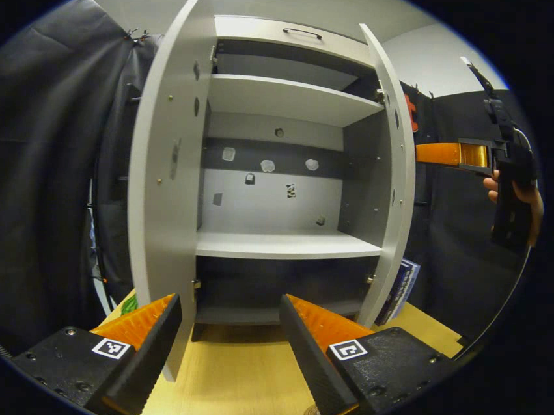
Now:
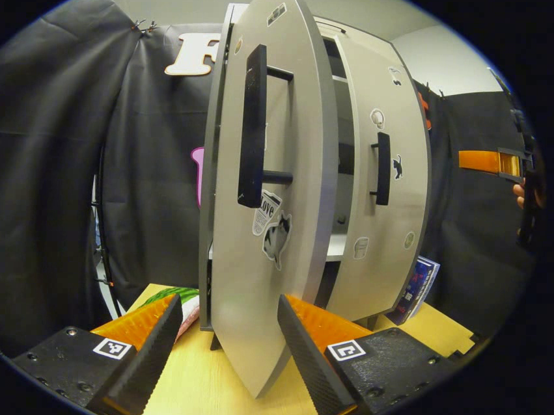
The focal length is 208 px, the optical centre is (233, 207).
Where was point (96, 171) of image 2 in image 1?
[91, 175]
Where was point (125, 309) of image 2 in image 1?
[116, 303]
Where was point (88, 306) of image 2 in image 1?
[82, 300]
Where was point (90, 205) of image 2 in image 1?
[87, 207]
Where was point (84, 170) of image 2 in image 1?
[81, 175]
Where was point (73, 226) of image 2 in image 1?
[70, 224]
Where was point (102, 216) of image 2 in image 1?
[97, 218]
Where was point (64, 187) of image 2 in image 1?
[62, 189]
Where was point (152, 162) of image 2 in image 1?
hidden
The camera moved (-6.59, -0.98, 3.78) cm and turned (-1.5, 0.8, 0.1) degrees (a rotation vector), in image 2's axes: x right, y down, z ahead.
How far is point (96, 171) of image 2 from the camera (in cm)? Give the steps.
In image 1: (91, 175)
Lens distortion: too large to triangulate
Depth by eye ≈ 54.7 cm
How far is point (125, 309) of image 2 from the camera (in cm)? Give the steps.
In image 1: (116, 303)
Lens distortion: too large to triangulate
Depth by eye ≈ 72.1 cm
